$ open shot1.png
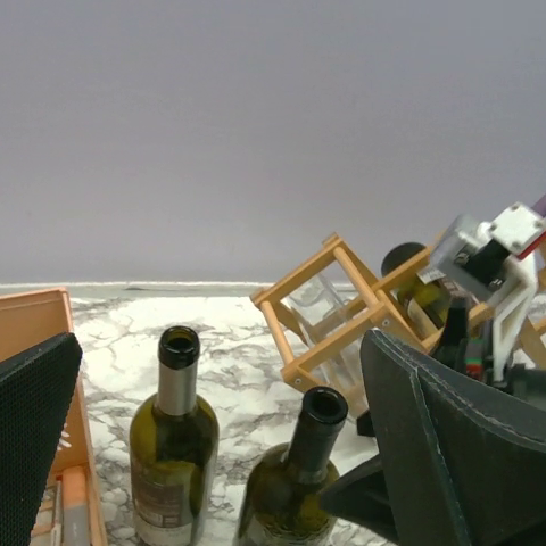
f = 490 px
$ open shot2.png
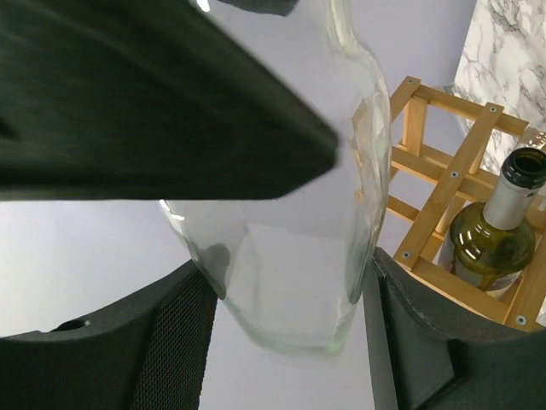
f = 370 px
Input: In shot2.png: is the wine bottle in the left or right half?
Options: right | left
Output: right
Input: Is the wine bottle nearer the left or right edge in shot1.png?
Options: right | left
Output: left
